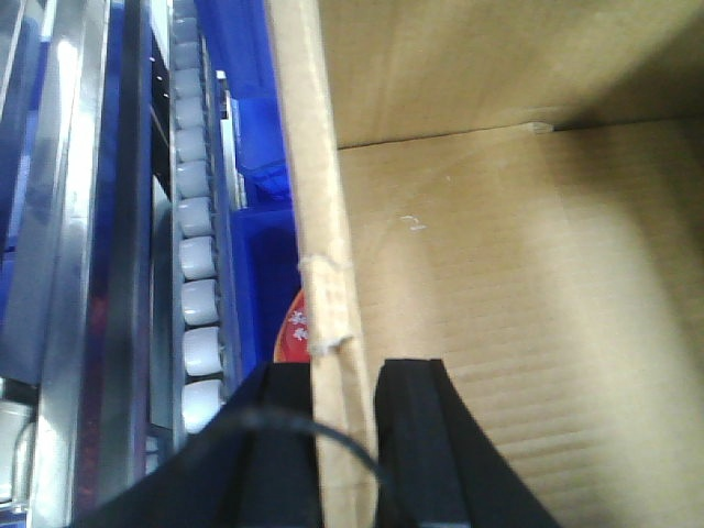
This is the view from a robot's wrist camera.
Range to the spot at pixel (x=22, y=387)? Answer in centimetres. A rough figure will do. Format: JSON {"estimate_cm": 32}
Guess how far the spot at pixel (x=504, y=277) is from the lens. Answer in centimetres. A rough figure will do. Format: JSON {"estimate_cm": 31}
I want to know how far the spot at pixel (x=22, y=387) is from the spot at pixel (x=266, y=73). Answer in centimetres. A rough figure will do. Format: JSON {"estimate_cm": 30}
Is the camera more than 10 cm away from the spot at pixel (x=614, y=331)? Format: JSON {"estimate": true}
